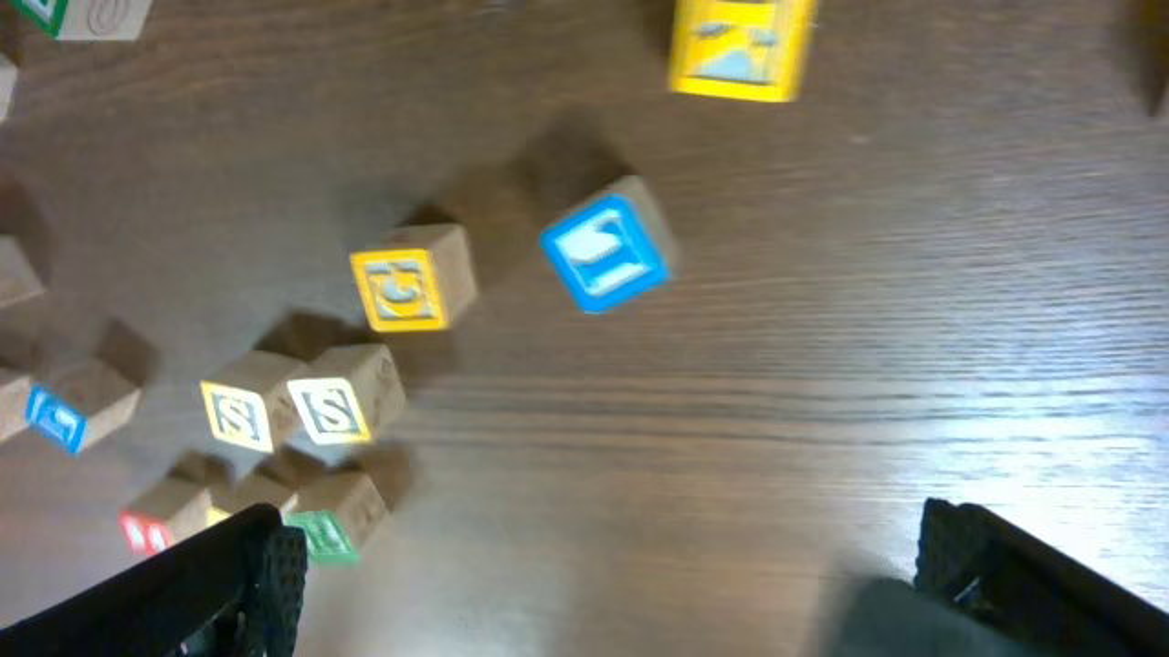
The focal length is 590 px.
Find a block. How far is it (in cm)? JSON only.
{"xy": [415, 272], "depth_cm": 20.3}
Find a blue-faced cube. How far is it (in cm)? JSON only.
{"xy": [83, 402], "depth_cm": 28.7}
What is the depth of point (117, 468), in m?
0.35
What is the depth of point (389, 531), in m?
0.31
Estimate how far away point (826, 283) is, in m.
0.20
